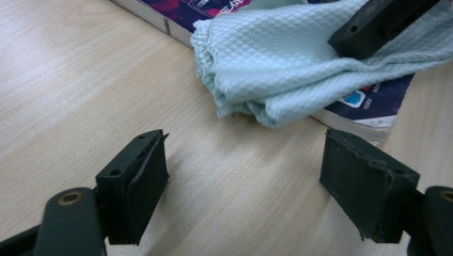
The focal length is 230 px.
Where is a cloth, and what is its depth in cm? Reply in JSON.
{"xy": [272, 72], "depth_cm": 10.4}
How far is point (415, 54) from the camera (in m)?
0.12
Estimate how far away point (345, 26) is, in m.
0.11
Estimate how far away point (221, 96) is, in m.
0.10
